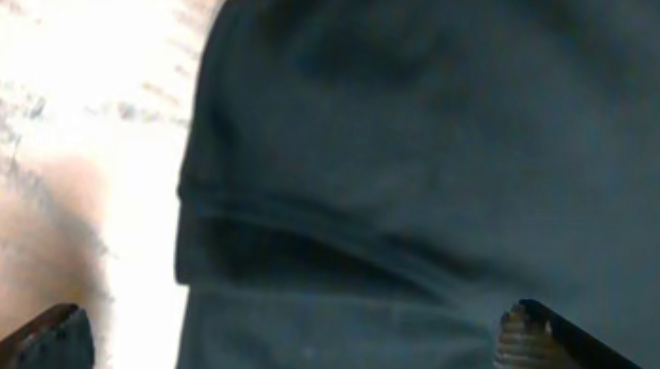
Q: What distance lies between the dark cloth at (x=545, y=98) and the tips of the gripper? Reply in plain English.
A: Measured at the fingertips, my distance to the dark cloth is 14.4 centimeters.
